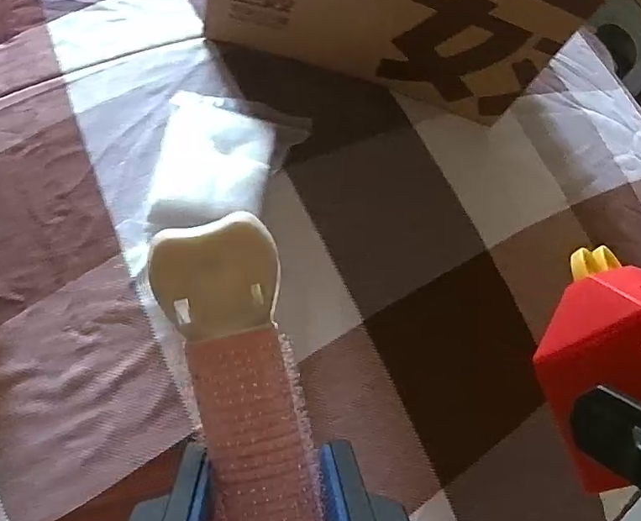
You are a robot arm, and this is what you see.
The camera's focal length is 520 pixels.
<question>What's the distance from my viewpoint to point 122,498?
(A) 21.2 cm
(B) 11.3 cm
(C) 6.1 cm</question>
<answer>(A)</answer>
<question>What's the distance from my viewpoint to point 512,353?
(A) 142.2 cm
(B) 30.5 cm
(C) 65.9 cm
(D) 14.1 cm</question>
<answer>(B)</answer>
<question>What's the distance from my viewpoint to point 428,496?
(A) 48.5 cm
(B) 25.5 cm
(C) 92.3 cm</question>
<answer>(B)</answer>
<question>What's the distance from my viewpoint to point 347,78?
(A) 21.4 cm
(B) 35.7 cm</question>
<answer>(B)</answer>
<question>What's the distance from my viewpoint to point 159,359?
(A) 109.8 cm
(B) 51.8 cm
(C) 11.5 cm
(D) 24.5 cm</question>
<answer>(D)</answer>
